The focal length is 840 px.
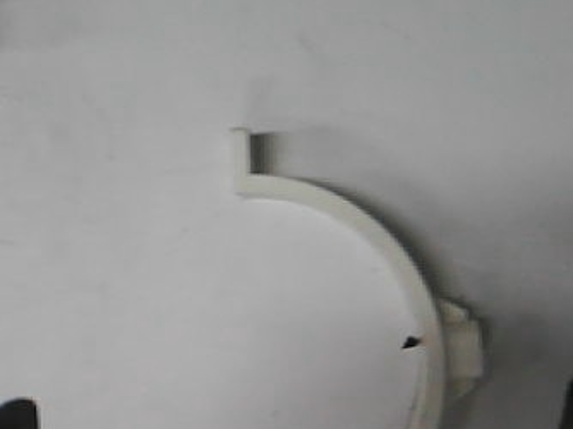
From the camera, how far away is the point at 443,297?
0.276 meters

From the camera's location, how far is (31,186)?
28.8 centimetres

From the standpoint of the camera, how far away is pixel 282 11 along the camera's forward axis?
0.945 ft

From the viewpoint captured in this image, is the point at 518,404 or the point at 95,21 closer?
the point at 518,404

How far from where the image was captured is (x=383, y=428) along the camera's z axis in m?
0.274

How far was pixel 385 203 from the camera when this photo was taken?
0.918 ft

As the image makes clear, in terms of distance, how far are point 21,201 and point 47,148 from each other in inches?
0.79

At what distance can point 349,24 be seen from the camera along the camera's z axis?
0.286m

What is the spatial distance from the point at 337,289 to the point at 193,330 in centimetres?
5.0

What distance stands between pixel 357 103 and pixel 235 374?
9.9cm

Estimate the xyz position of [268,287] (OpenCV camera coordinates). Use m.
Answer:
(-0.006, 0.024, 0.280)

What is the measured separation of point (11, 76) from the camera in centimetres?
29.2

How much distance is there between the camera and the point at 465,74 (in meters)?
0.282

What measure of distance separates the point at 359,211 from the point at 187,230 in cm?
6.0

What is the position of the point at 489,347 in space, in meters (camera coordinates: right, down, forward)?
(0.066, 0.043, 0.274)

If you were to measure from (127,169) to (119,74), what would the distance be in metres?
0.033

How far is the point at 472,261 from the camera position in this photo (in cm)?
27.7

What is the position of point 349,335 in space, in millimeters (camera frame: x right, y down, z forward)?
(21, 40, 277)

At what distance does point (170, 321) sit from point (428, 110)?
111 millimetres
